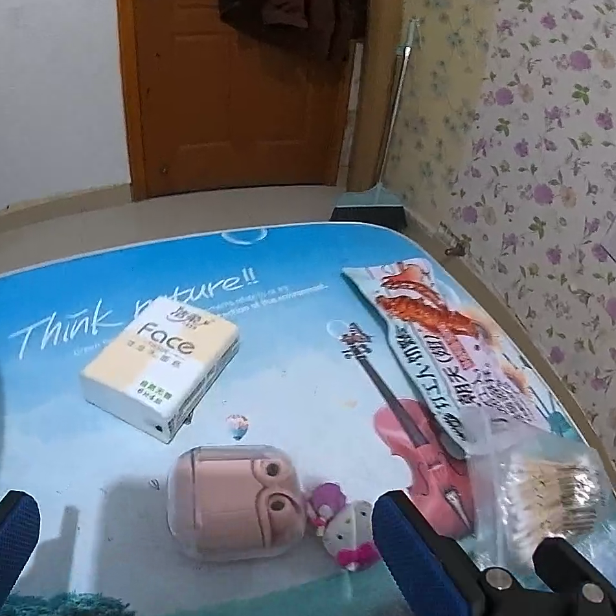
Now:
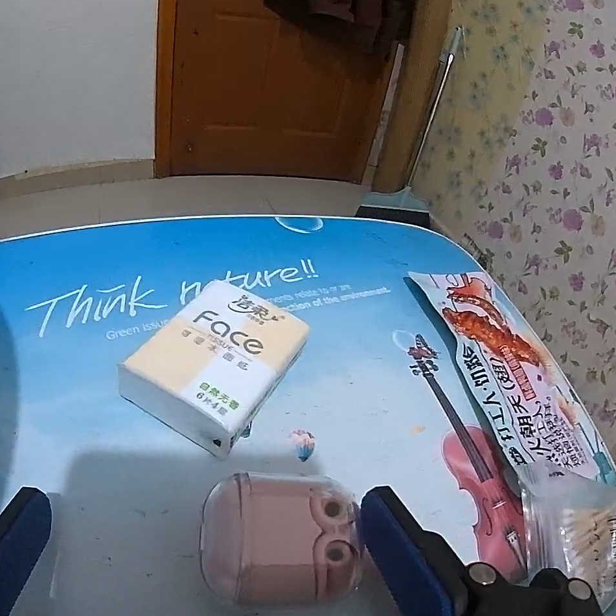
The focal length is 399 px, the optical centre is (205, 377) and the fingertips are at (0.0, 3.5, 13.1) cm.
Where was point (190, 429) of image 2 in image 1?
[137, 419]
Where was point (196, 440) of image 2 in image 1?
[142, 428]
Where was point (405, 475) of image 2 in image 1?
[339, 445]
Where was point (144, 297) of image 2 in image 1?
[104, 318]
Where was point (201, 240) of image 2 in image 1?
[155, 262]
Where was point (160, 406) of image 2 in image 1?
[113, 403]
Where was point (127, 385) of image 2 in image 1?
[88, 390]
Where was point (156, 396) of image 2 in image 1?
[109, 395]
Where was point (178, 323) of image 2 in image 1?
[124, 336]
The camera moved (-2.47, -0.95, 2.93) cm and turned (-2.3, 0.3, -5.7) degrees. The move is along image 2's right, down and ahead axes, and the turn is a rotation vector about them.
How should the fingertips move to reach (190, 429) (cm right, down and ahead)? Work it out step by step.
In image 1: (137, 419)
Lens distortion: small
With the camera's turn undone = (137, 419) rotated by (2.3, -0.3, 5.7) degrees = (132, 396)
Parallax in x = 132 − 190 = -58 px
Pixels from centre = 132 − 205 = -73 px
Depth = (focal length × move right − pixels from centre × move ahead) / parallax = (399 × (-2.47) − (-73) × 2.93) / (-58) = (-985.53 − (-213.89)) / (-58) = -771.64 / (-58) = 13.3 cm
Right of the camera = (x − centre x) × depth / focal length = (190 − 205) × 13.3 / 399 = -0.5 cm
Down from the camera = (y − centre y) × depth / focal length = (429 − 377) × 13.3 / 399 = 1.7 cm
Offset = (right, down, depth) − fingertips = (-0.5, 1.7, 13.3) − (0.0, 3.5, 13.1) = (-0.5, -1.8, 0.2) cm
Would closing now pinch that exact spot? maybe
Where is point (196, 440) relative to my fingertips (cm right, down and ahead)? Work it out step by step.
In image 1: (142, 428)
Lens distortion: small
With the camera's turn undone = (142, 428) rotated by (2.3, -0.3, 5.7) degrees = (136, 405)
Parallax in x = 136 − 196 = -60 px
Pixels from centre = 136 − 205 = -69 px
Depth = (focal length × move right − pixels from centre × move ahead) / parallax = (399 × (-2.47) − (-69) × 2.93) / (-60) = (-985.53 − (-202.17)) / (-60) = -783.36 / (-60) = 13.1 cm
Right of the camera = (x − centre x) × depth / focal length = (196 − 205) × 13.1 / 399 = -0.3 cm
Down from the camera = (y − centre y) × depth / focal length = (440 − 377) × 13.1 / 399 = 2.1 cm
Offset = (right, down, depth) − fingertips = (-0.3, 2.1, 13.1) − (0.0, 3.5, 13.1) = (-0.3, -1.4, 0.0) cm
Would closing now pinch that exact spot? maybe
